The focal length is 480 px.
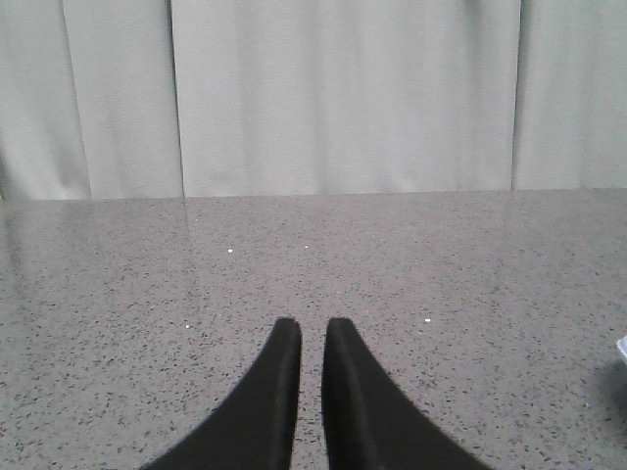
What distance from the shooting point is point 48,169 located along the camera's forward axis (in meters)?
0.625

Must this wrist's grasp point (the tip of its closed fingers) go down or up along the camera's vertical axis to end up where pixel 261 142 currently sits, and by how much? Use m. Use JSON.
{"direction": "up", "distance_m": 0.127}

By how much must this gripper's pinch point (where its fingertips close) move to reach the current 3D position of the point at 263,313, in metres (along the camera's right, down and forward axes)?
(-0.037, 0.039, 0.235)

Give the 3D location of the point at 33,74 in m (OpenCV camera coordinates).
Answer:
(-0.337, -0.169, 0.585)

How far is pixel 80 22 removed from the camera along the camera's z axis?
1.804ft

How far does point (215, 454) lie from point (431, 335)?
27.8cm

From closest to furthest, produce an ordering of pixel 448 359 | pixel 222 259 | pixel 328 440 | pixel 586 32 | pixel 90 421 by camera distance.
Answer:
pixel 328 440 → pixel 90 421 → pixel 448 359 → pixel 222 259 → pixel 586 32

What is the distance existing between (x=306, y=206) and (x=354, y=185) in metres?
0.094

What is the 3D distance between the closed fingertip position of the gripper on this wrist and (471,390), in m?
0.186

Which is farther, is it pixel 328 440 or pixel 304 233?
pixel 304 233

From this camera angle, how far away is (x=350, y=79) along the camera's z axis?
0.622m

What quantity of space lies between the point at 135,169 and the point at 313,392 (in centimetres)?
44.9

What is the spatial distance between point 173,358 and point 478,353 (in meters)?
0.189

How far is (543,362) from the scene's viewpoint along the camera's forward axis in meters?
0.291

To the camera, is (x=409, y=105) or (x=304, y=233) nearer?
(x=304, y=233)

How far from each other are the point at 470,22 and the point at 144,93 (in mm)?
407

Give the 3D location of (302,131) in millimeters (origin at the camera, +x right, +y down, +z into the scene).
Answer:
(-15, -108, 621)

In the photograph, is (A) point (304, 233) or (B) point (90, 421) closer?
(B) point (90, 421)

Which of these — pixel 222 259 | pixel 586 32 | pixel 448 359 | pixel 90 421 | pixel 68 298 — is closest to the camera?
pixel 90 421

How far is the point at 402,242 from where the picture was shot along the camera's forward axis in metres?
0.479

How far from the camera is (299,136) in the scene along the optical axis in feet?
2.041

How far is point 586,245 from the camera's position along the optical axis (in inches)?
18.36

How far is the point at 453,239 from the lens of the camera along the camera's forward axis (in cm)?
48.6

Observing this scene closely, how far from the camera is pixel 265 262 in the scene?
0.439m

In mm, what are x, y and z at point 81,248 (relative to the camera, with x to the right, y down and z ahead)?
(-229, 32, 479)

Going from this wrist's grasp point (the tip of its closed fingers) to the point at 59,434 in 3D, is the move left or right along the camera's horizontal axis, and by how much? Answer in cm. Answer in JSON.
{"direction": "left", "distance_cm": 12.6}

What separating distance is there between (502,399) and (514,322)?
87 mm
